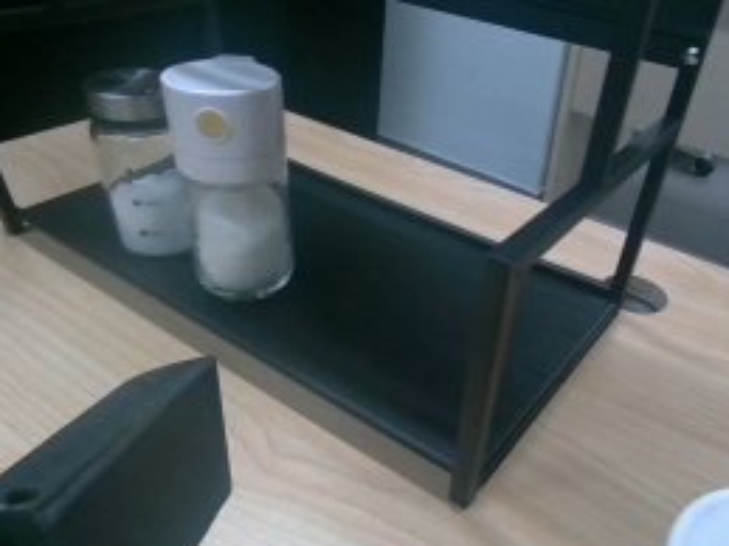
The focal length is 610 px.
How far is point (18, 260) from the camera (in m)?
0.366
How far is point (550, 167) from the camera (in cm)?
163.3
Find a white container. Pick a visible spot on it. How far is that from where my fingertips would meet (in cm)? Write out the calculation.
Where the fingertips would meet: pixel (506, 373), depth ≈ 11.2 cm
White container: pixel (223, 99), depth ≈ 23.5 cm
Ahead = object depth - fingertip depth = 23.5 - 11.2 = 12.3 cm
Right of the fingertips ≈ -9.9 cm
Down from the fingertips ≈ -9.8 cm
Straight-line distance = sqrt(ahead^2 + right^2 + down^2) = sqrt(12.3^2 + (-9.9)^2 + (-9.8)^2) = 18.6 cm
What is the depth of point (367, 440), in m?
0.255
